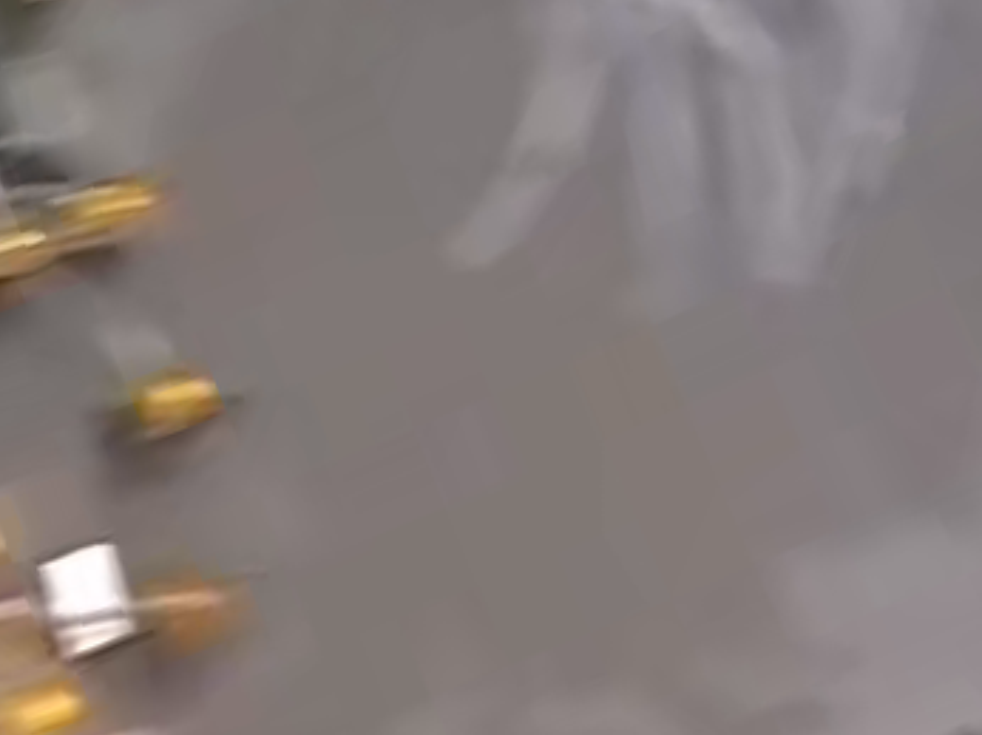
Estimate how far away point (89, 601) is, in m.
0.509
